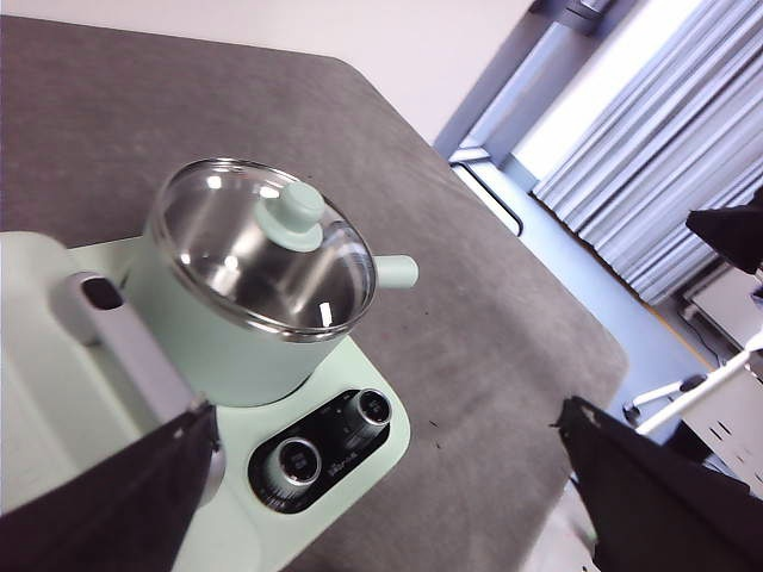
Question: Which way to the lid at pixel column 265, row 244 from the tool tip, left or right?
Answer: left

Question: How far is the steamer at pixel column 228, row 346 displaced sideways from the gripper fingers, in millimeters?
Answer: left 99

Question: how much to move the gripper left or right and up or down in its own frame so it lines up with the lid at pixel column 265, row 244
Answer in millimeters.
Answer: left 82, down 26

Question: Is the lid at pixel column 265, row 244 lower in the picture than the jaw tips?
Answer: no

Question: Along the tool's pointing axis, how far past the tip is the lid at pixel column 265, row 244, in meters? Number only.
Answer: 0.231

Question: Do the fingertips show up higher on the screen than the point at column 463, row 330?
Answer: no

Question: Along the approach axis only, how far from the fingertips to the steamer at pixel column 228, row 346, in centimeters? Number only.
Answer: 18.9

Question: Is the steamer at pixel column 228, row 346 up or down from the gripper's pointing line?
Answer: down

